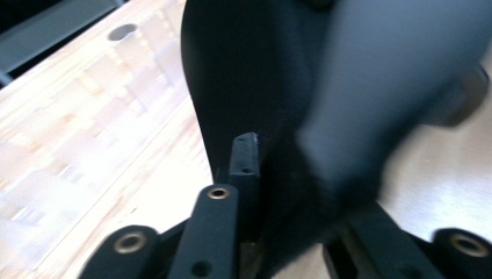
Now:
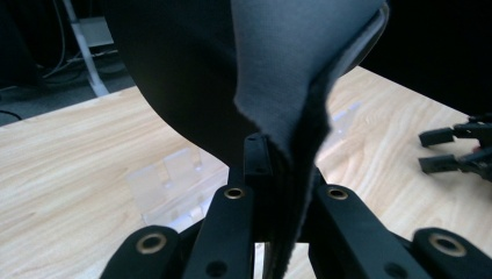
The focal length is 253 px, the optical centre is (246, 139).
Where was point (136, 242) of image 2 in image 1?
on the gripper
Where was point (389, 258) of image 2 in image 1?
on the gripper
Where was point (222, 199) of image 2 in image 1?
on the gripper
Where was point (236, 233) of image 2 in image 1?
on the gripper
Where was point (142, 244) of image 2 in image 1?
on the gripper
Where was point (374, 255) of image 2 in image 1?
on the gripper
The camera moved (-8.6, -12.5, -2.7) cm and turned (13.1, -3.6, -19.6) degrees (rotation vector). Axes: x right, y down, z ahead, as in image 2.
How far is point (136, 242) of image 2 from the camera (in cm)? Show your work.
In image 1: it moves with the camera, so can't triangulate
Depth by eye ≈ 5.8 cm
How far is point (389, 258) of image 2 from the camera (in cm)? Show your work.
In image 1: it moves with the camera, so can't triangulate
Depth by eye ≈ 5.1 cm
